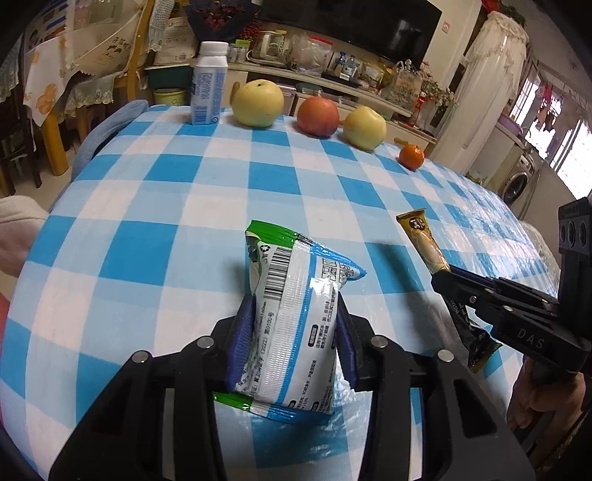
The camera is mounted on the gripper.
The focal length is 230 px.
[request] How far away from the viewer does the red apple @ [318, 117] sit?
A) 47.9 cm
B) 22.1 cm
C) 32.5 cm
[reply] C
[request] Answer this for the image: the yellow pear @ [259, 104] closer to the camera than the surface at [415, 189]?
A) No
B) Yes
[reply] B
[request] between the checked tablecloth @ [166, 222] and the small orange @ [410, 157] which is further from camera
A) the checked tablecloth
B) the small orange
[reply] B
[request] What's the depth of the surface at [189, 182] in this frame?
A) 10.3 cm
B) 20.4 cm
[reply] B
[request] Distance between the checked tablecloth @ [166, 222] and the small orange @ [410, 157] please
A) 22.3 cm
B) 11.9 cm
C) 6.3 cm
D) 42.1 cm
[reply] D
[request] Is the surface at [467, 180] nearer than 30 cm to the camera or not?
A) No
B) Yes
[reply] A
